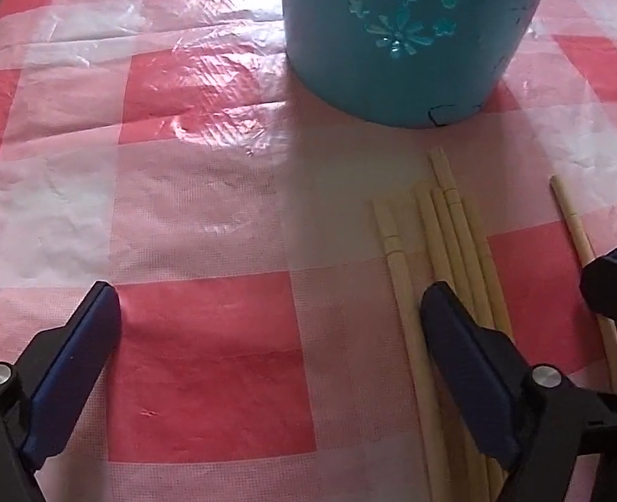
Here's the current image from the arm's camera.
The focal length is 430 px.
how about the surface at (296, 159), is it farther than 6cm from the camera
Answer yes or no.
Yes.

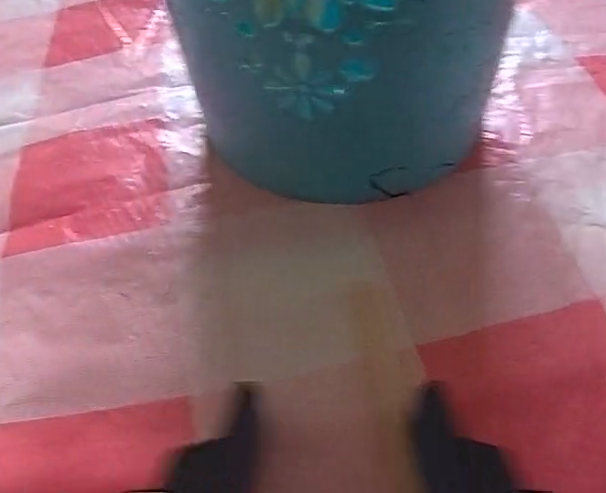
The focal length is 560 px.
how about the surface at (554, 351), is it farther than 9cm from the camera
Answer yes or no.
Yes.

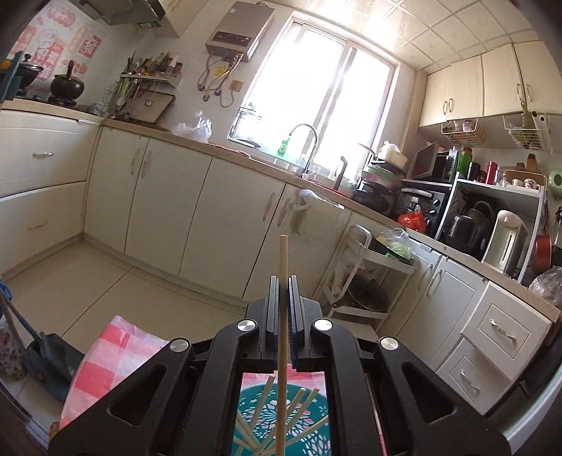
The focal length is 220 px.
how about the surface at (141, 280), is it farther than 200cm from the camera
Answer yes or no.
No.

